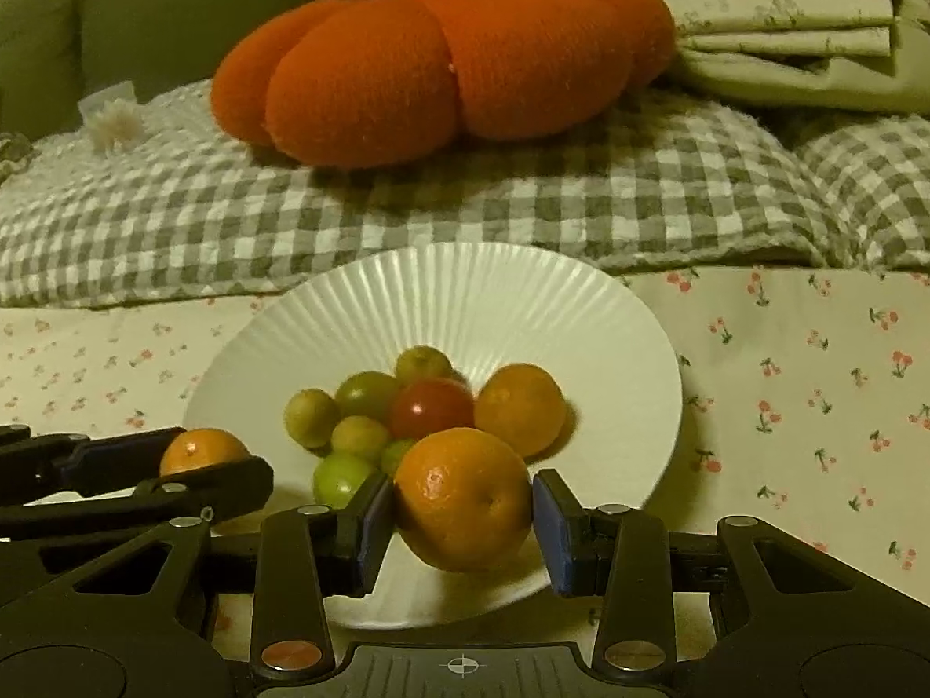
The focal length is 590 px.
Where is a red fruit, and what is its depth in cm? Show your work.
Position in the image: (431, 404)
Edge pixels: (390, 416), (472, 397)
Apparent span = sqrt((472 - 390)**2 + (416 - 397)**2) = 84 px
Physical span ~ 3.5 cm
Distance = focal length * physical span / apparent span = 590 * 3.5 / 84 = 24.6 cm
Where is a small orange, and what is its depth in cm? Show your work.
Position in the image: (461, 486)
Edge pixels: (457, 428), (470, 572)
Apparent span = sqrt((470 - 457)**2 + (572 - 428)**2) = 145 px
Physical span ~ 3.5 cm
Distance = focal length * physical span / apparent span = 590 * 3.5 / 145 = 14.2 cm
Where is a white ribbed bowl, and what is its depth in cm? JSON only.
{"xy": [492, 305], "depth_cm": 29.3}
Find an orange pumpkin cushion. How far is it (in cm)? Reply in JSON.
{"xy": [370, 74], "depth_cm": 31.4}
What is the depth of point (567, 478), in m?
0.211
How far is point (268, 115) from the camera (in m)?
0.343
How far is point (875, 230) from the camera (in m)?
0.298
